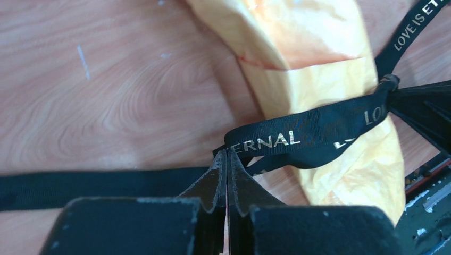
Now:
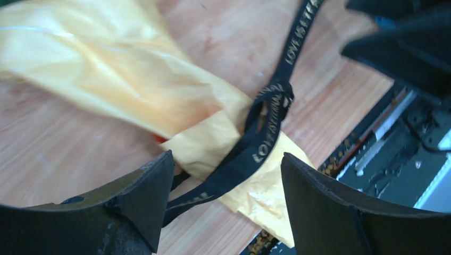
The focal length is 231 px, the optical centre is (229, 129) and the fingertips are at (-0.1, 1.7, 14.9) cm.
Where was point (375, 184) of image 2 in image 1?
[441, 229]
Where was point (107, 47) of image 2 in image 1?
out of view
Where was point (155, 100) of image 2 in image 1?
[270, 23]
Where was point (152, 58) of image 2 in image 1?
out of view
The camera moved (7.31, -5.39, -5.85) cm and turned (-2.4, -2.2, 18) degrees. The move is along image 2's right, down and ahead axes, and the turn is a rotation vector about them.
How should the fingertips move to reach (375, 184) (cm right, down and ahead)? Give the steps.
Same point in image 1: (441, 229)
Lens distortion: small
Without the rotation = (441, 229) rotated by (2.4, 2.2, -18) degrees = (475, 148)
Parallax in x = 475 - 375 = 100 px
Pixels from centre = 475 - 229 = 246 px
Depth = (focal length * move right - pixels from centre * move ahead) / parallax = (231 * 7.31 - 246 * (-5.85)) / 100 = (1688.61 - (-1439.1)) / 100 = 3127.71 / 100 = 31.3 cm
Right of the camera ~ 20.1 cm
Down from the camera ~ 7.6 cm
Offset = (right, down, depth) - fingertips = (20.1, 7.6, 31.3) - (-0.1, 1.7, 14.9) = (20.2, 5.9, 16.4) cm
Between the fingers? no
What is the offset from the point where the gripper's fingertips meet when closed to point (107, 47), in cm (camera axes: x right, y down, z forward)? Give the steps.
Same point in image 1: out of view, so can't triangulate
Depth by eye ~ 16.7 cm
Right of the camera ~ -8.9 cm
Down from the camera ~ -6.1 cm
Offset = (right, down, depth) - fingertips = (-8.9, -6.1, 16.7) - (-0.1, 1.7, 14.9) = (-8.8, -7.8, 1.8) cm
Between the fingers? no
